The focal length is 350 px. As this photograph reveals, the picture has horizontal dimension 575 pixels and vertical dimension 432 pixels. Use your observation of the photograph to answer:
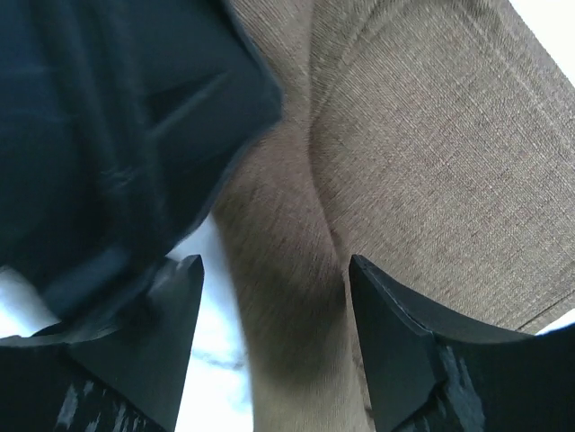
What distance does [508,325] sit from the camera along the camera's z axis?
18.7 cm

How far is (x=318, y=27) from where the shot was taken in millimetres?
133

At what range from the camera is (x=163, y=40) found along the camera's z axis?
0.072 metres

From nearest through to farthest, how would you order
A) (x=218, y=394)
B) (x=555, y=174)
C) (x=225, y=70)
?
(x=225, y=70) < (x=555, y=174) < (x=218, y=394)

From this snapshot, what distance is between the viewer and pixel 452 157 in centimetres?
15.3

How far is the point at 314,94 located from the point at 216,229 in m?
0.069

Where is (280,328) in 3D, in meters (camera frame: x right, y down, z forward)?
(-0.004, 0.046, 0.147)

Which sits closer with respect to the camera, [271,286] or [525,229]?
[271,286]

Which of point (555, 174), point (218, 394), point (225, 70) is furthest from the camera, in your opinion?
point (218, 394)

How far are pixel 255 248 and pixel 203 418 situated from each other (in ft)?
0.413

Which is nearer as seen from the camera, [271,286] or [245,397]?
[271,286]

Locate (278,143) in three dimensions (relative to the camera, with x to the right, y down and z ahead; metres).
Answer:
(-0.005, -0.029, 0.139)

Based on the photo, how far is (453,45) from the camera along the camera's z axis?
0.451 feet

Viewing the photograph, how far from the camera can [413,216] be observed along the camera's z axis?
0.162 meters

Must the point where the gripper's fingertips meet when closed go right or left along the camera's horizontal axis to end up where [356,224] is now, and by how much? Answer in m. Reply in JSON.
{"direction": "right", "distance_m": 0.037}

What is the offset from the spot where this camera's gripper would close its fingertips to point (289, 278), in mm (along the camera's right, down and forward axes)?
(6, 5, -6)

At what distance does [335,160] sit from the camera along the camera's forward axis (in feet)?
0.499

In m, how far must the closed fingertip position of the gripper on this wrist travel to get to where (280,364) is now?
0.043

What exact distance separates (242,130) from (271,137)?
0.103ft

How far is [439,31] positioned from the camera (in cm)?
13.6

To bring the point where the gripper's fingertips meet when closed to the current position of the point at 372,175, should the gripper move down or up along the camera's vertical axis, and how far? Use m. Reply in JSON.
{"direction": "up", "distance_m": 0.038}

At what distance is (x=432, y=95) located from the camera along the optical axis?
0.472 feet

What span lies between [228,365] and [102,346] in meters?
0.130

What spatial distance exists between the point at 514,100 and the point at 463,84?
0.024 meters

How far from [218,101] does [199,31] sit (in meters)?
0.017

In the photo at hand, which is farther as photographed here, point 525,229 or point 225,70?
point 525,229

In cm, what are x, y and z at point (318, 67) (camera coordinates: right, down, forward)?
(1.1, -5.9, 13.8)
